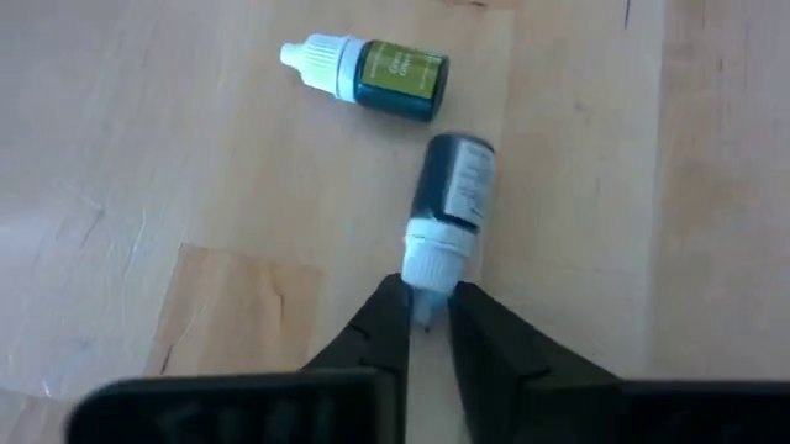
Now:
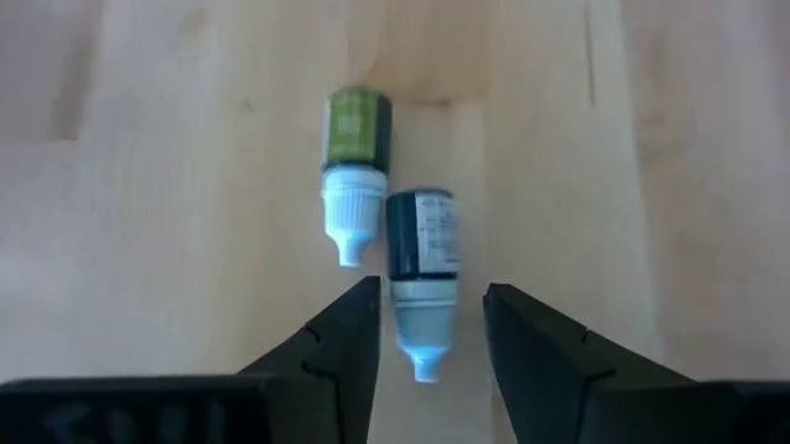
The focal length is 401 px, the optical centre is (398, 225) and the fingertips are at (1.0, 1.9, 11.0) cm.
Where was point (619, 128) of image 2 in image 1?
[647, 53]
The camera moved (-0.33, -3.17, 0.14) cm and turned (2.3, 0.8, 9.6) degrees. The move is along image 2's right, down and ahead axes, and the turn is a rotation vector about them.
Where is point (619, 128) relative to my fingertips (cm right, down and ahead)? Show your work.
In image 1: (647, 53)
Lens distortion: small
With the camera's turn undone = (647, 53) rotated by (-2.3, -0.8, -9.6) degrees = (605, 36)
Disparity in y = 36 - 128 = -92 px
Pixels from centre = 36 - 225 = -189 px
Depth = (focal length · move down - pixels from centre · move ahead) / disparity = (401 · (-3.17) - (-189) · 0.14) / (-92) = (-1271.17 - (-26.46)) / (-92) = -1244.71 / (-92) = 13.5 cm
Right of the camera = (x - centre x) · depth / focal length = (619 - 398) · 13.5 / 401 = 7.4 cm
Down from the camera = (y - centre y) · depth / focal length = (128 - 225) · 13.5 / 401 = -3.3 cm
From the fingertips = (right, down, depth) - fingertips = (7.4, -3.3, 13.5) - (1.0, 1.9, 11.0) = (6.4, -5.2, 2.5) cm
Between the fingers? no
